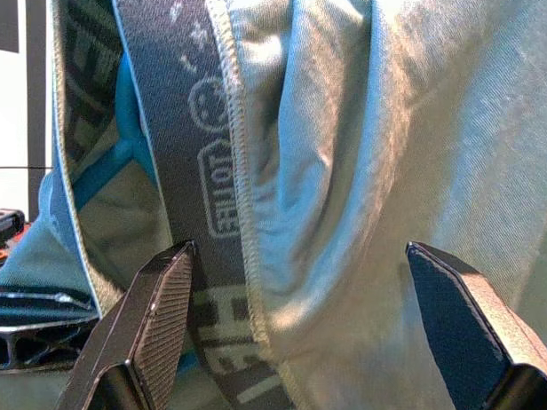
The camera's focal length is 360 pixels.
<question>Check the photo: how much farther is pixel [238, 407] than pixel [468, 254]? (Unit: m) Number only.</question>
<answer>0.020</answer>
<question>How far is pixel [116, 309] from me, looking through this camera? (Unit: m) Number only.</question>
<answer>0.079</answer>
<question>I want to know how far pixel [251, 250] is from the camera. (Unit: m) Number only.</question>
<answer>0.115</answer>
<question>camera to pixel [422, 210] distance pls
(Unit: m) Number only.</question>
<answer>0.119</answer>
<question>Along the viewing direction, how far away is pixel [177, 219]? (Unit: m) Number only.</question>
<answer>0.103</answer>
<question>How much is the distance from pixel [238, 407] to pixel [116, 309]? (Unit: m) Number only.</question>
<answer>0.079</answer>
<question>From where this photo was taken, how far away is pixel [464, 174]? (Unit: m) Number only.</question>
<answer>0.112</answer>
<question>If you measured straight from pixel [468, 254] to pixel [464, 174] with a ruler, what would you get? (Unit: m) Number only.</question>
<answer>0.025</answer>
